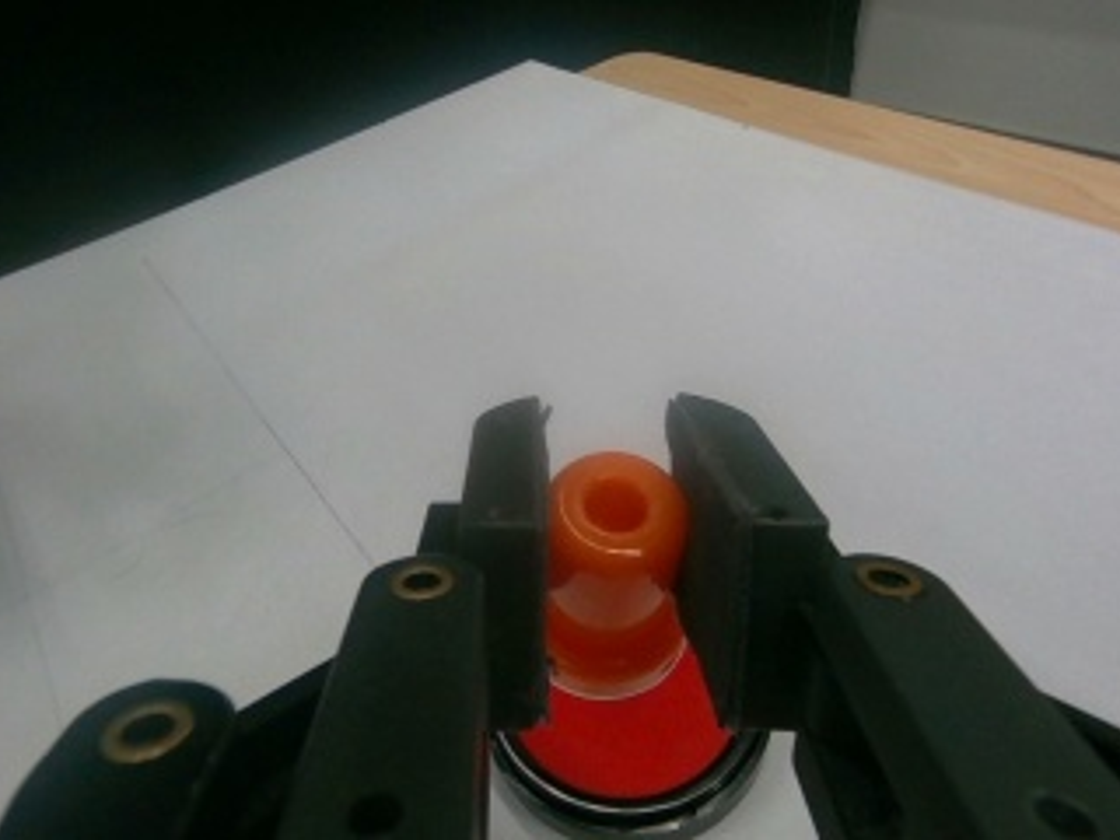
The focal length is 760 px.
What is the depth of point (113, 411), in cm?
30.5
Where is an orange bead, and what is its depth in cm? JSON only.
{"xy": [617, 530], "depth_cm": 9.5}
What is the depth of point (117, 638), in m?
0.224
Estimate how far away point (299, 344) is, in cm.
32.1
